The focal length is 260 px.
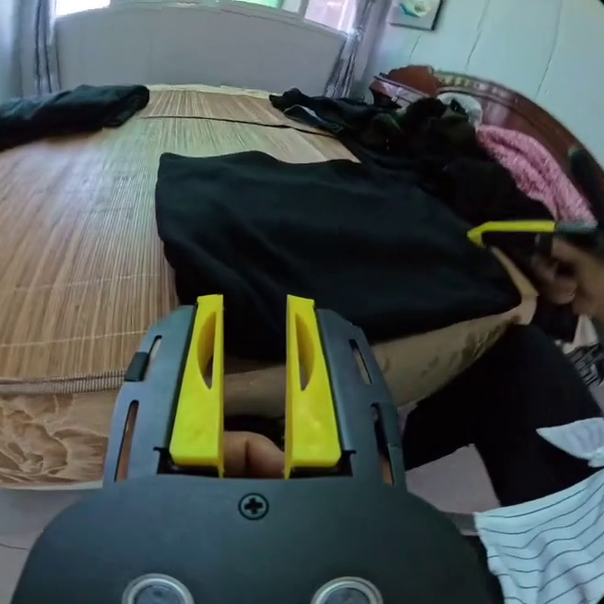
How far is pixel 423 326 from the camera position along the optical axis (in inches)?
11.69

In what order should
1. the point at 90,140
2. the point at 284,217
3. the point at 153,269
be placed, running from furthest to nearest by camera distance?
1. the point at 90,140
2. the point at 284,217
3. the point at 153,269

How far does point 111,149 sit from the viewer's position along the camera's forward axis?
402 millimetres

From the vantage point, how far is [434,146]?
0.651 metres

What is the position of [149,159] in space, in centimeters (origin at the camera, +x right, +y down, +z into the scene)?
(-28.4, -28.0, 40.2)

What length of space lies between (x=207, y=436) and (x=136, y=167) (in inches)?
19.80

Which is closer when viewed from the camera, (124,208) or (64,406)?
(64,406)

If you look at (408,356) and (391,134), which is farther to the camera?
(391,134)

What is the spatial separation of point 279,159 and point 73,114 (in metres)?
0.592

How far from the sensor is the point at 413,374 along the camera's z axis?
1.086 feet

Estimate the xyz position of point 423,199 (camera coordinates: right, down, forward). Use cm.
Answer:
(28.6, -23.0, 54.7)

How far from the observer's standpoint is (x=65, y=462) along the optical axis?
135 mm

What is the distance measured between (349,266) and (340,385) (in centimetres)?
24.3

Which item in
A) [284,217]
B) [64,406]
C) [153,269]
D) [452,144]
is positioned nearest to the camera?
[64,406]

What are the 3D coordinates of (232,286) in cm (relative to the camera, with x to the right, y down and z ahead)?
(-6.0, -1.4, 22.2)

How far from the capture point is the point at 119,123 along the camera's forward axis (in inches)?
19.26

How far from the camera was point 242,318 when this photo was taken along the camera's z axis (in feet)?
0.703

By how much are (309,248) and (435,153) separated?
649mm

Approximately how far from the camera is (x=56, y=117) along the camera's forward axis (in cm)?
38.1

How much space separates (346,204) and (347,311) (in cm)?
22.1

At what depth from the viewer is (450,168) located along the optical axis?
61.5cm

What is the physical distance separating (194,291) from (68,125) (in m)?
0.730

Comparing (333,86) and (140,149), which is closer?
(140,149)
